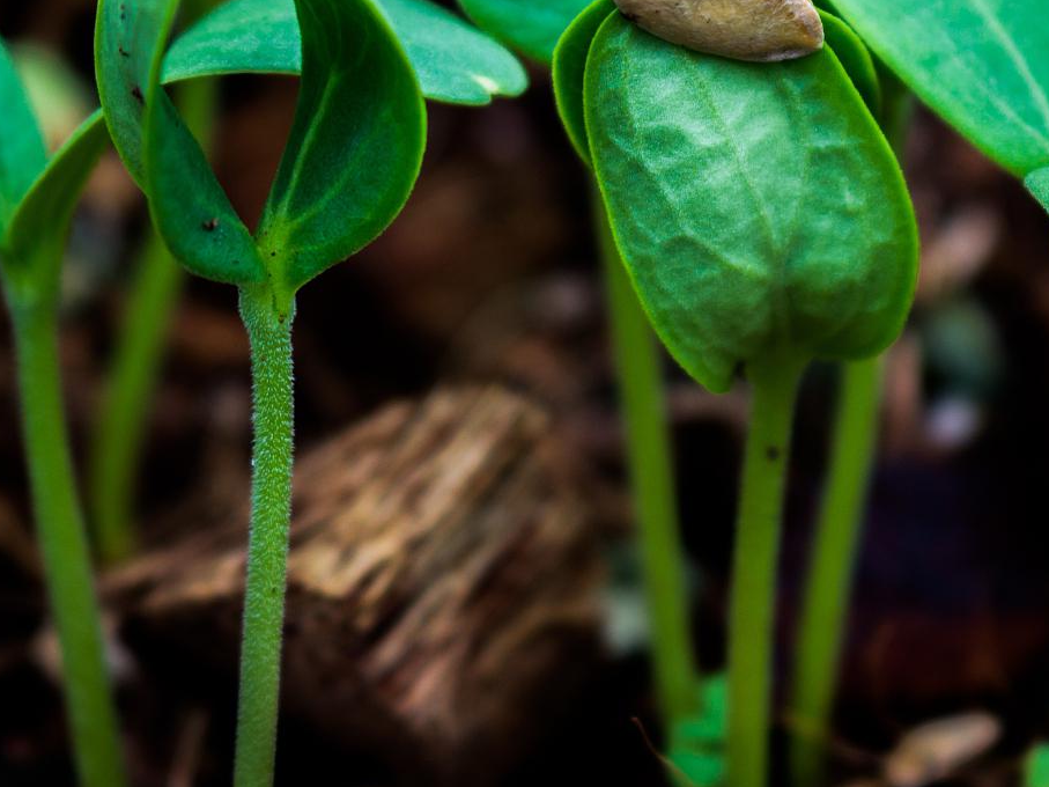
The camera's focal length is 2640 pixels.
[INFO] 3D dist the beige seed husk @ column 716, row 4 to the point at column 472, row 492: 0.044 m.
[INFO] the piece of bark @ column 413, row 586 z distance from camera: 0.139 m.
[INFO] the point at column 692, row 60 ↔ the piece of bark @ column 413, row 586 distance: 0.040 m.
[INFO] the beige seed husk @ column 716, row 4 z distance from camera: 0.112 m.
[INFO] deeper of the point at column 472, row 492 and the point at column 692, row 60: The point at column 472, row 492.
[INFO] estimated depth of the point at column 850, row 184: 0.116 m.
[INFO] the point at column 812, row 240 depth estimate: 0.117 m.
